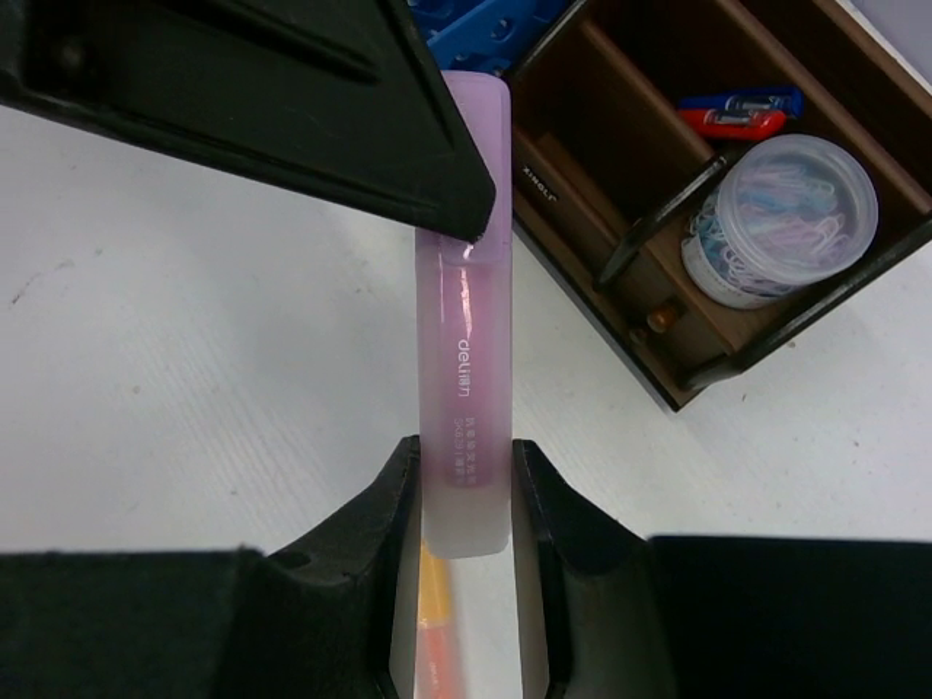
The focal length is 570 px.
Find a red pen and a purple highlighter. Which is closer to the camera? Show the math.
Red pen: at (746, 124), depth ≈ 24.8 cm
Purple highlighter: at (463, 280), depth ≈ 13.0 cm
Compare the depths: 13.0 < 24.8
Answer: purple highlighter
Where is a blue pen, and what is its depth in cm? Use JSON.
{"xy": [784, 98], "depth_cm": 24.4}
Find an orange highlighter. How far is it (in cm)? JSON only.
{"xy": [439, 658], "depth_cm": 30.5}
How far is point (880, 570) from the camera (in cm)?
3.3
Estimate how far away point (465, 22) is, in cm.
25.0
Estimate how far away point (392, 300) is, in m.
0.355
